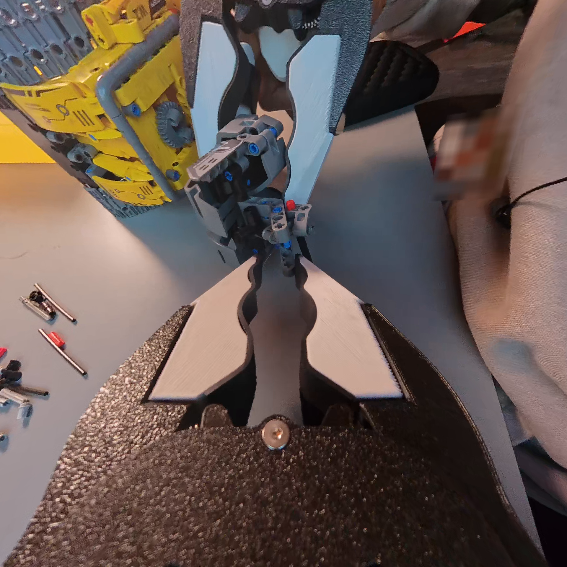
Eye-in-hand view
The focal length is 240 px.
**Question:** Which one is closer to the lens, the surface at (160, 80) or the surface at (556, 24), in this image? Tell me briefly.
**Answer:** The surface at (556, 24) is closest.

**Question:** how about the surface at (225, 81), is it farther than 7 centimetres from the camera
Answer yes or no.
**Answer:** Yes.

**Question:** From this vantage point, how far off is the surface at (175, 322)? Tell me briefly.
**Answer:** 8.7 centimetres.

